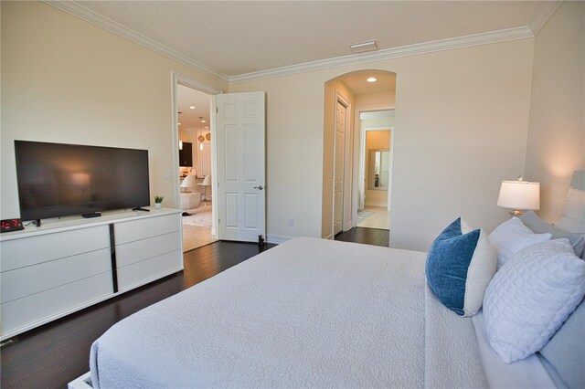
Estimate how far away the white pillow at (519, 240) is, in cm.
129.9
